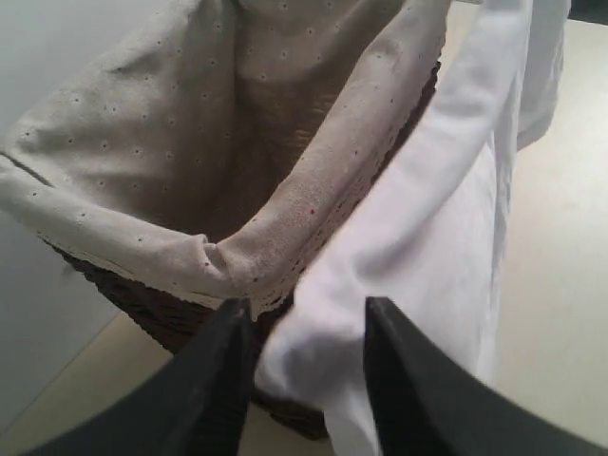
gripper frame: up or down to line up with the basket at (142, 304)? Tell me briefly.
It's down in the gripper's frame.
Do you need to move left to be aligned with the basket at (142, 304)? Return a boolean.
True
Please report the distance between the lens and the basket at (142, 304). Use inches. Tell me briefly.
14.7 inches or so.
